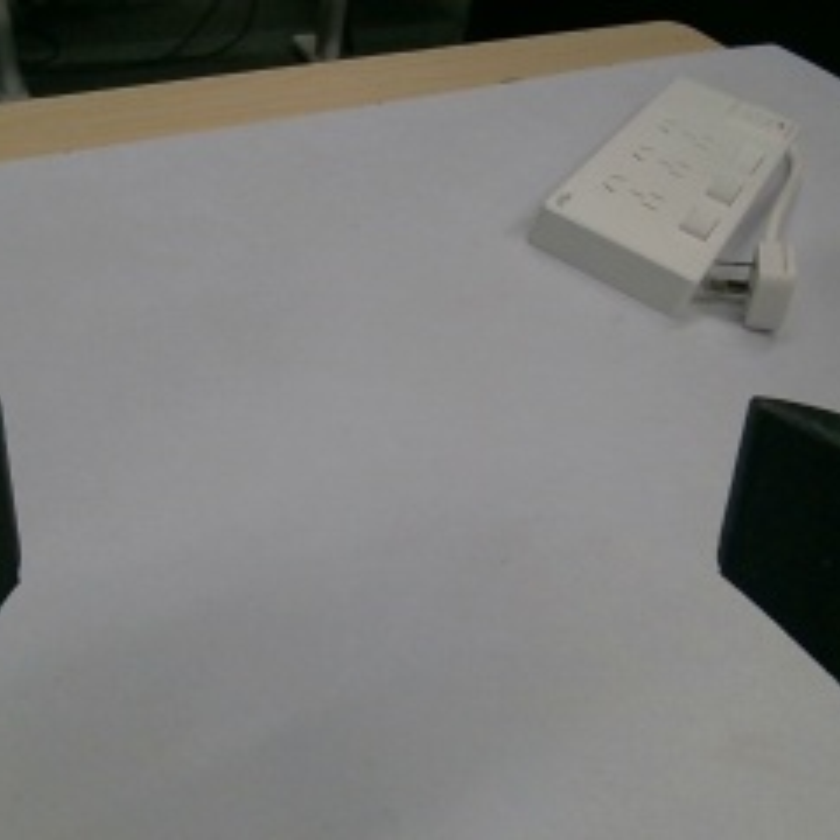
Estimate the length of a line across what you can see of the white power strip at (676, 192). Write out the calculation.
True span ≈ 8.8 cm
Edges: (606, 144), (732, 232)
Span in the image = √((732 - 606)² + (232 - 144)²) = 154 px
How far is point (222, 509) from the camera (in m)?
0.276
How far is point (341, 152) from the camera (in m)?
0.443
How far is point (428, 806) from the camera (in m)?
0.220
